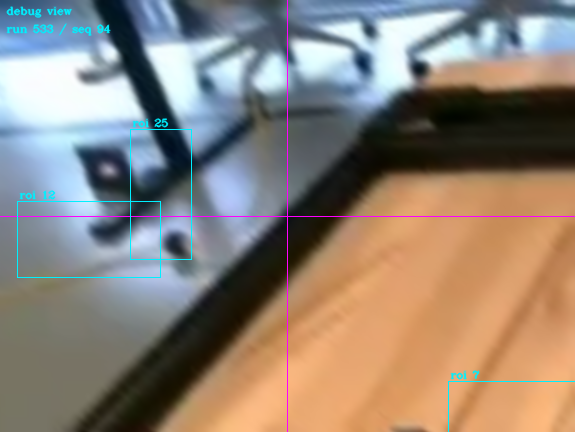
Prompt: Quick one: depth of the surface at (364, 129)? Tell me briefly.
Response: Roughly 64 cm from the viewpoint.

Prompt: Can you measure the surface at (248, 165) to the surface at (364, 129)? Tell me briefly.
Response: 244 cm

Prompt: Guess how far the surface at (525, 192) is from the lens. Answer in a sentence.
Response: It's about 54 cm away.

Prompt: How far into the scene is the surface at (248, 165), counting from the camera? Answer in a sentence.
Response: The camera is 306 cm from the surface at (248, 165).

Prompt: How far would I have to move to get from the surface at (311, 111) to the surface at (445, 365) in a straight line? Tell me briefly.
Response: roughly 289 cm

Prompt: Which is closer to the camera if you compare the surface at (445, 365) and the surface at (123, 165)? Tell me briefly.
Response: Should be the surface at (445, 365).

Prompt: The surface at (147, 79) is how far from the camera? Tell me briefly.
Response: 307 cm, roughly.

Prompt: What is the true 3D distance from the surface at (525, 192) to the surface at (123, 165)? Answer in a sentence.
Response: That's roughly 269 cm.

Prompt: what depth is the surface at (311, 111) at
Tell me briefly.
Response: Looks like 328 cm.

